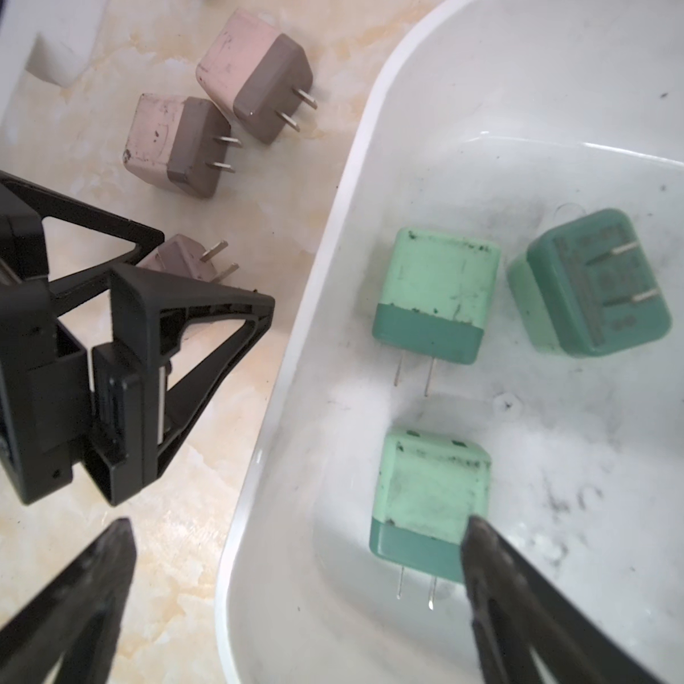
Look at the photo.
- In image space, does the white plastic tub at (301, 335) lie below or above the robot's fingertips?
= Above.
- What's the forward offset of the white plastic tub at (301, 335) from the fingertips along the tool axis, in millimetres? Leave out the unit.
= 51
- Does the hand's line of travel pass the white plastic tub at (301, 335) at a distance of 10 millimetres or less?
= No.
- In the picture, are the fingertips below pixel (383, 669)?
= No.
